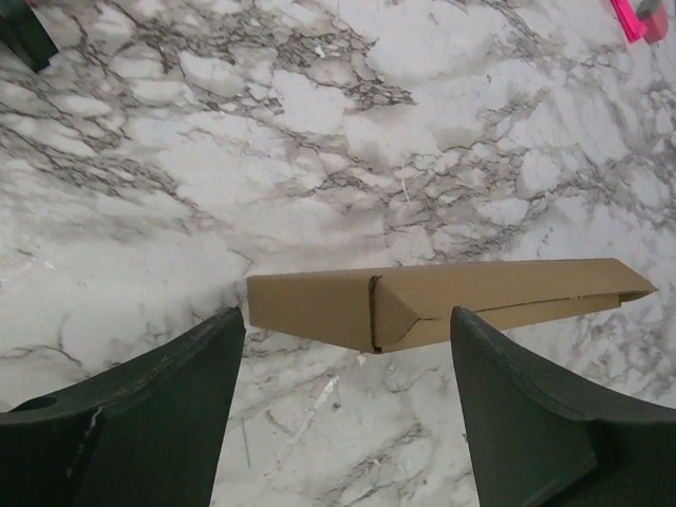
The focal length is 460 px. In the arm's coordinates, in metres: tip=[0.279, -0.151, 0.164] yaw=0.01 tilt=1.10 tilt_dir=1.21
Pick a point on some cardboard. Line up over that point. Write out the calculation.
Cardboard: at (371, 311)
Where the gripper would land: (205, 313)
Gap right in the picture ≈ 0.025 m
Gap up in the picture ≈ 0.002 m
Picture right, in the arm's axes = (cos(yaw), sin(yaw)) = (cos(0.01), sin(0.01)) = (1.000, 0.010)
Picture up, in the arm's axes = (-sin(yaw), cos(yaw)) = (-0.010, 1.000)
Move = gap right × picture right + gap up × picture up = 0.025 × (1.000, 0.010) + 0.002 × (-0.010, 1.000) = (0.025, 0.002) m
Goal = tip + move = (0.279, -0.151) + (0.025, 0.002) = (0.304, -0.149) m
Distance to move = √(0.025² + 0.002²) = 0.025 m
Already lined up (within 0.02 m)? 0.025 ≥ 0.02, so no
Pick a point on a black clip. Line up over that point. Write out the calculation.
Black clip: at (16, 26)
Where the gripper would land: (205, 313)
Gap right in the picture ≈ -0.097 m
Gap up in the picture ≈ 0.126 m
Picture right, in the arm's axes = (cos(yaw), sin(yaw)) = (cos(0.01), sin(0.01)) = (1.000, 0.010)
Picture up, in the arm's axes = (-sin(yaw), cos(yaw)) = (-0.010, 1.000)
Move = gap right × picture right + gap up × picture up = -0.097 × (1.000, 0.010) + 0.126 × (-0.010, 1.000) = (-0.098, 0.125) m
Goal = tip + move = (0.279, -0.151) + (-0.098, 0.125) = (0.181, -0.026) m
Distance to move = √((-0.098)² + 0.125²) = 0.159 m
Already lined up (within 0.02 m)? 0.159 ≥ 0.02, so no
